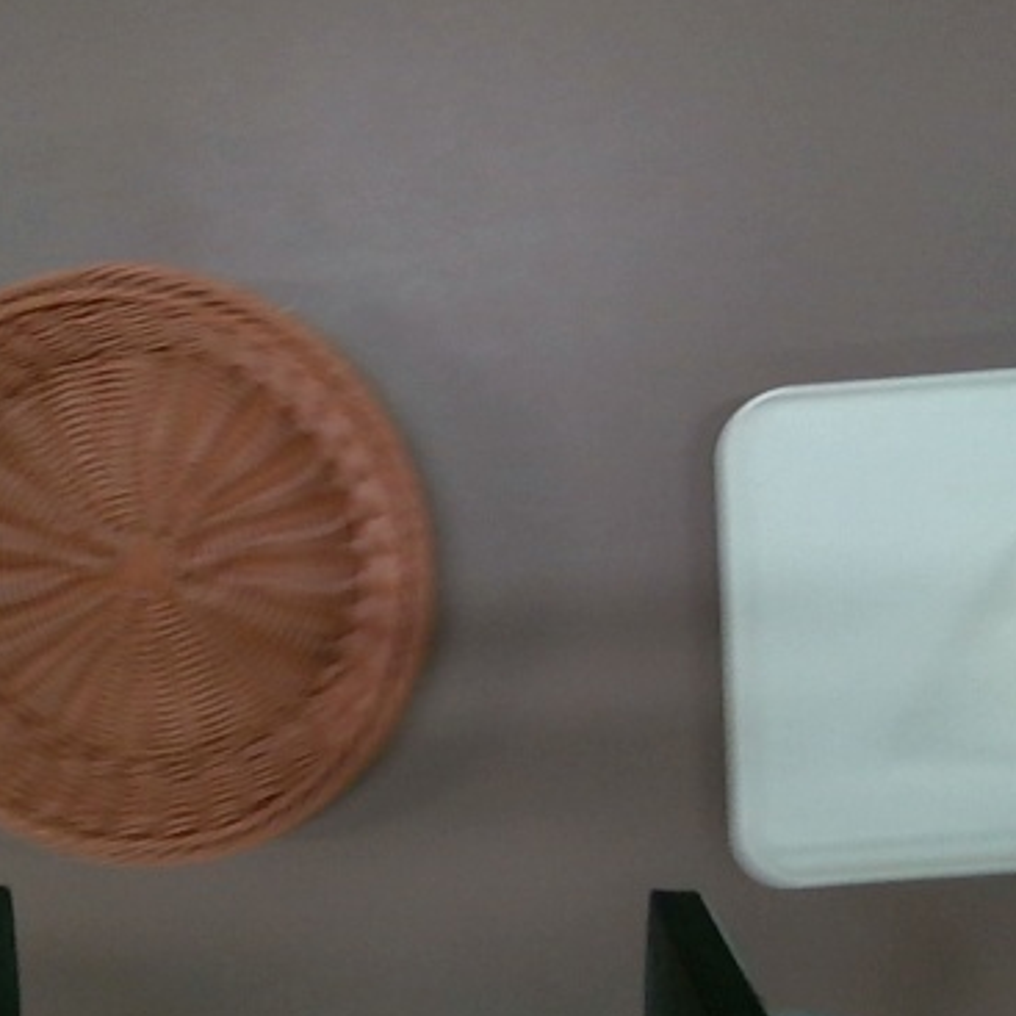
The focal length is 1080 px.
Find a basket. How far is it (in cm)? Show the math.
Pixel: (131, 530)
Edge pixels: (134, 267), (134, 862)
Size in pixels = 862 − 267 = 595 px
Physical size ≈ 29.0 cm
Distance = focal length × physical size / size in pixels = 1080 × 29.0 / 595 = 52.6 cm
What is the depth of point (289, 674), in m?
0.561
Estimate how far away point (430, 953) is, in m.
0.599
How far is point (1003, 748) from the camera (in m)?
0.568
